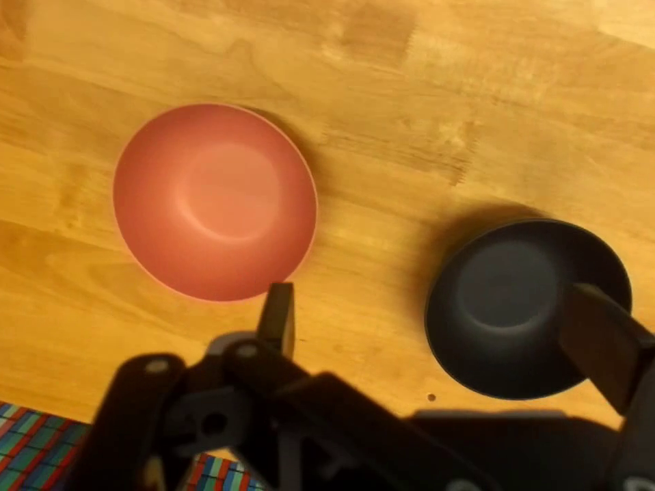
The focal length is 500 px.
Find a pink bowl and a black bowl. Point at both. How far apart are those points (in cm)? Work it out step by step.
Pink bowl: pixel (215, 194), depth ≈ 46.9 cm
Black bowl: pixel (504, 281), depth ≈ 48.1 cm
Offset across the image ≈ 28.6 cm
Depth offset = 48.1 - 46.9 = 1.2 cm
Total distance = sqrt(offset across the image^2 + depth offset^2) = sqrt(28.6^2 + 1.2^2) = 28.6 cm
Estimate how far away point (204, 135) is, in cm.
44.0
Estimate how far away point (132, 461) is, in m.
0.082
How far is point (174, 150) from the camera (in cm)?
44.0
